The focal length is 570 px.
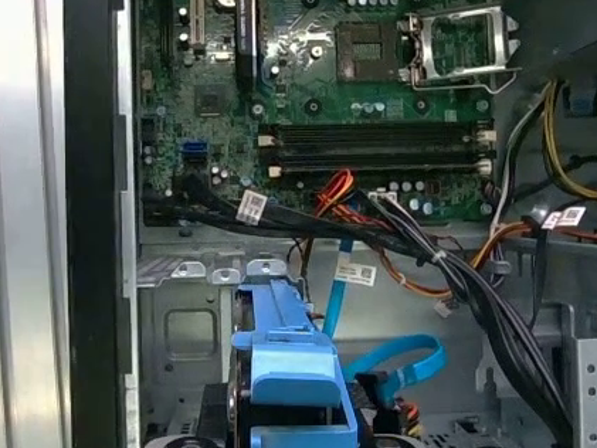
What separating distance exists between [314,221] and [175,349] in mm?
154

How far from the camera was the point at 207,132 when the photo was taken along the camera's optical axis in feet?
1.250

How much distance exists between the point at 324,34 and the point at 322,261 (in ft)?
0.522

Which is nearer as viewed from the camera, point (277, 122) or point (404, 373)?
point (404, 373)

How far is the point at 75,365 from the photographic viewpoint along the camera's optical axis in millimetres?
223

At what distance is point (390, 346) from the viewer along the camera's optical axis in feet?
0.999

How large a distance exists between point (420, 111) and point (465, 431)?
225mm

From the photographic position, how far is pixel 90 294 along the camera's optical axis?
0.733 ft

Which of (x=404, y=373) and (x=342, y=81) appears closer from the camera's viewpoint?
(x=404, y=373)

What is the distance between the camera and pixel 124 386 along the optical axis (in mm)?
231

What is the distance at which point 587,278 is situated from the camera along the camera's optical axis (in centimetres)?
30.8

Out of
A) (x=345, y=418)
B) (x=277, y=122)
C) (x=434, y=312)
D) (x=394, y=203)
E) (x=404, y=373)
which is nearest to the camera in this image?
(x=345, y=418)

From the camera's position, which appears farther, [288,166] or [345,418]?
[288,166]

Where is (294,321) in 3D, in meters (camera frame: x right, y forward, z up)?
(-0.001, 0.156, -0.026)

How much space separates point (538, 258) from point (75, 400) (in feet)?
0.844

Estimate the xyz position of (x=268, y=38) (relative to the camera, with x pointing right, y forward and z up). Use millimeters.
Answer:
(-21, 384, 129)

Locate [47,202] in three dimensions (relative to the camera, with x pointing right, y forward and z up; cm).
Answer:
(-18.1, 39.0, 1.6)

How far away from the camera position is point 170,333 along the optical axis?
0.397m

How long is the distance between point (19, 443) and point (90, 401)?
221mm

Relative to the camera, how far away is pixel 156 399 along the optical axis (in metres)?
0.396

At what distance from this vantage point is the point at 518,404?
394 millimetres

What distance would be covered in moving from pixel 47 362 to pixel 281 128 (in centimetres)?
23.5

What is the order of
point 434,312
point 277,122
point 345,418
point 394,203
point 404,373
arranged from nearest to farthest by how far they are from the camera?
point 345,418 < point 404,373 < point 394,203 < point 277,122 < point 434,312
